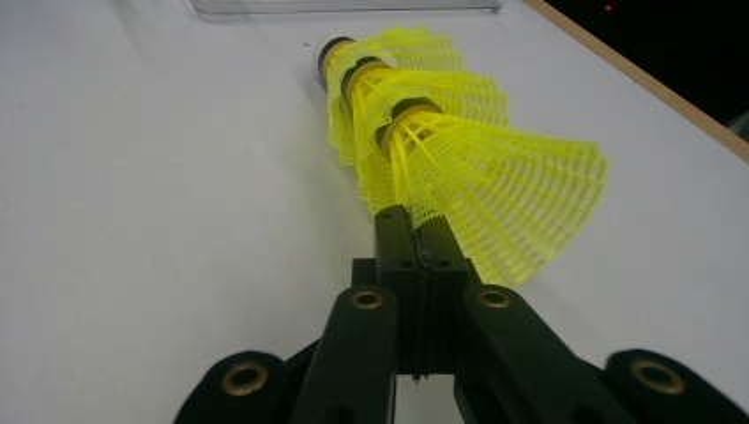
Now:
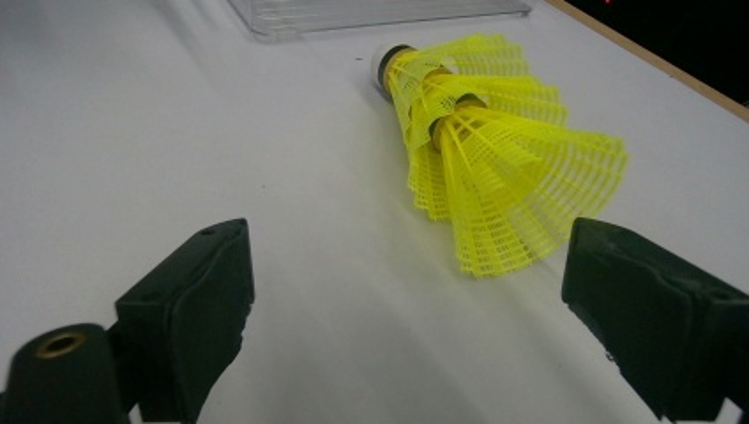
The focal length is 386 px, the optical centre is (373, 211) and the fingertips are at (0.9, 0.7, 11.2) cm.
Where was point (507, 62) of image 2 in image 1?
[441, 54]
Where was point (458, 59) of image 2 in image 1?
[394, 50]
